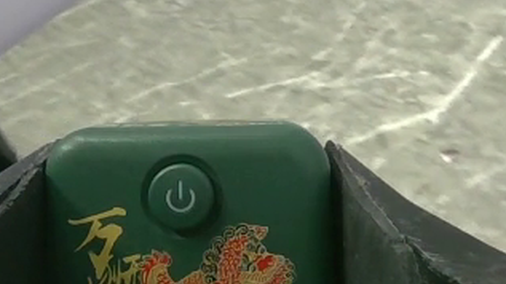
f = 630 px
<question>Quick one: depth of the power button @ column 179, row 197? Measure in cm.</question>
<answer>11.9cm</answer>
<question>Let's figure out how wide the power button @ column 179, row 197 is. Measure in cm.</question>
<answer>1.2cm</answer>
